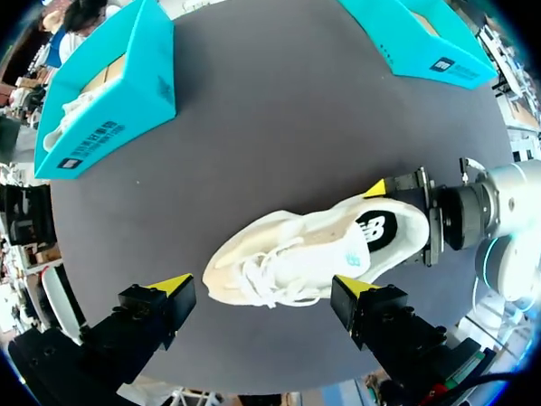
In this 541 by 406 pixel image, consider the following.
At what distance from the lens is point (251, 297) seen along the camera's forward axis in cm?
19.9

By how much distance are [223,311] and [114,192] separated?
1.021 ft

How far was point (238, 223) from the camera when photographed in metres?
0.277

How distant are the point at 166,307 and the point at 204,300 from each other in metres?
0.256

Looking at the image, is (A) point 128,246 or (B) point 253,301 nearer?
(B) point 253,301

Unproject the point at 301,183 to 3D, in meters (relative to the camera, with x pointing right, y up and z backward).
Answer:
(0.044, 0.028, -0.269)

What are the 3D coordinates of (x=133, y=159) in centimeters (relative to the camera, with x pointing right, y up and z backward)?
(-25.3, 8.2, -28.2)

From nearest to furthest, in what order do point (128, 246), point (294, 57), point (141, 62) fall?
1. point (141, 62)
2. point (294, 57)
3. point (128, 246)

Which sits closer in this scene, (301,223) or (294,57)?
(301,223)

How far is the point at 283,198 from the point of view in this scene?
0.891 feet

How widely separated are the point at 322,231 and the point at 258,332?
238 millimetres

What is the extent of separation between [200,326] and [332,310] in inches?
9.64

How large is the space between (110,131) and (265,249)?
0.309 metres

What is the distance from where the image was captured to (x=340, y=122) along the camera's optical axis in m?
0.262

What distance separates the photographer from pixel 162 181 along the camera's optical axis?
28.0 centimetres

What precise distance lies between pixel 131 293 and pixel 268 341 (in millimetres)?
313

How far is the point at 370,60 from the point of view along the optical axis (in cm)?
25.1

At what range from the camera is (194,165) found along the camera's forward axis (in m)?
0.276

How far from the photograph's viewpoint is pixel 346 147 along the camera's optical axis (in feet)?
0.864

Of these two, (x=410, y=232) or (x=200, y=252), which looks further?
(x=200, y=252)

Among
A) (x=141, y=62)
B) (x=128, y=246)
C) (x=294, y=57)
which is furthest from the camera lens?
(x=128, y=246)

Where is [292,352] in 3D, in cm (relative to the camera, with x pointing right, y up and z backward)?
(4.5, -28.6, -28.4)

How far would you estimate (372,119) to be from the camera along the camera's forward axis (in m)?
0.258
